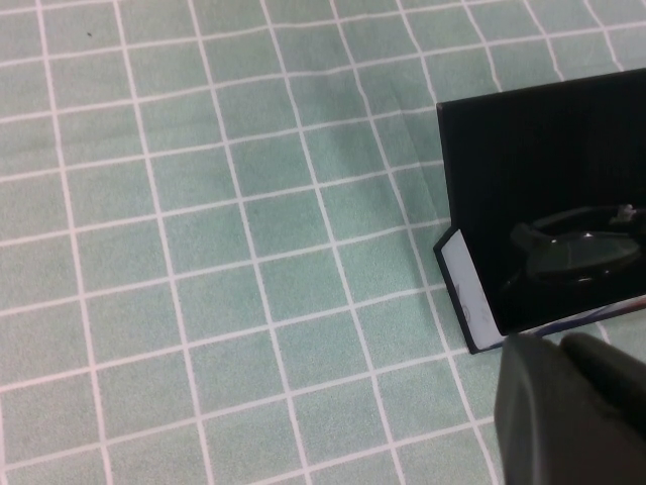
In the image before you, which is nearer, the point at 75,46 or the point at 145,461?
the point at 145,461

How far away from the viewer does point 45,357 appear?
0.310m

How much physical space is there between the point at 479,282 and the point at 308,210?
0.107 metres

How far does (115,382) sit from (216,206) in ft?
0.359

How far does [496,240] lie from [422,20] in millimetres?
182

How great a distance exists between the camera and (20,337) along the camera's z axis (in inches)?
12.31

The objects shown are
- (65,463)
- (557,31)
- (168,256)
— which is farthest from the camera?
(557,31)

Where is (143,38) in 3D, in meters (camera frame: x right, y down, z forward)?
(-0.111, -0.134, 0.387)

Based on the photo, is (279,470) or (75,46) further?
(75,46)

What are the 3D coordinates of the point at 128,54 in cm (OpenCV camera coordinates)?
(-11.9, -12.3, 38.2)

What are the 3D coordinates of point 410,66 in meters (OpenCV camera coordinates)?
(0.059, -0.121, 0.399)

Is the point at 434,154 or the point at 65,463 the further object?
the point at 434,154

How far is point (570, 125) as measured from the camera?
1.057ft

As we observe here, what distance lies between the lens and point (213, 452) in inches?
11.87

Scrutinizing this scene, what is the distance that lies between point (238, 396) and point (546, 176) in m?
0.196

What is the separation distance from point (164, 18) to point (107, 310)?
19.5cm

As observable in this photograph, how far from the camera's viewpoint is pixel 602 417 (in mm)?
80

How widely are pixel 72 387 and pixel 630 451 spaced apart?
28.7 centimetres

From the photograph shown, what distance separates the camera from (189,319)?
0.324 metres

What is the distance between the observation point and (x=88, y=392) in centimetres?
30.6

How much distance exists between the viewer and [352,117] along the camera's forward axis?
14.98 inches

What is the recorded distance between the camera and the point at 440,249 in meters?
0.346

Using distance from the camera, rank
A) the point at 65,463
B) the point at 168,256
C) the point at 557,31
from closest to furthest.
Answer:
the point at 65,463 < the point at 168,256 < the point at 557,31
